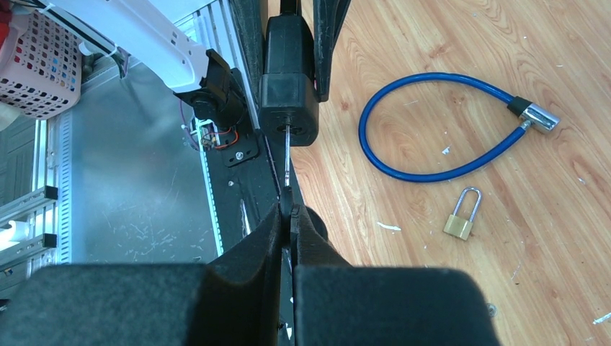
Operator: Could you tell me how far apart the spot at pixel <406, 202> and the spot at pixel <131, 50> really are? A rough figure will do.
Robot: roughly 412 mm
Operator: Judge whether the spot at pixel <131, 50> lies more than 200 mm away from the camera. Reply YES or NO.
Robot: YES
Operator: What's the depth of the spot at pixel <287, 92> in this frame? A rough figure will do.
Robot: roughly 131 mm
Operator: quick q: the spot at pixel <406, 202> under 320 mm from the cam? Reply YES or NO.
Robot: NO
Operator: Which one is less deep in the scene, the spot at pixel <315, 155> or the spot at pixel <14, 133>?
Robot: the spot at pixel <315, 155>
